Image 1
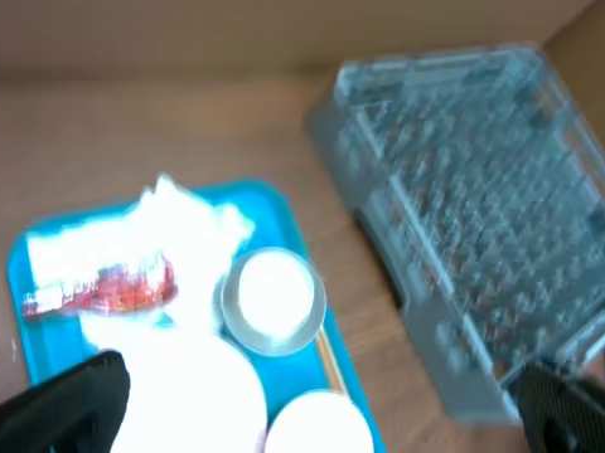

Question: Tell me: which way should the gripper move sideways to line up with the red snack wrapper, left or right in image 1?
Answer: Left.

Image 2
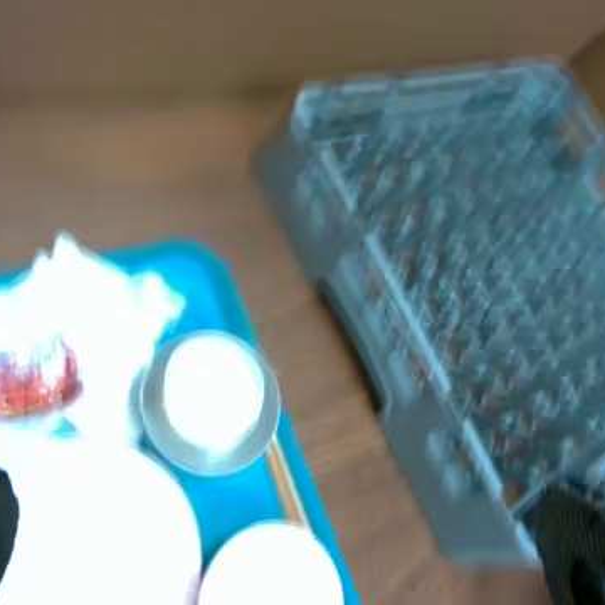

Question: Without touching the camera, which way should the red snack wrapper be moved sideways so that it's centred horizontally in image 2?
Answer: Right.

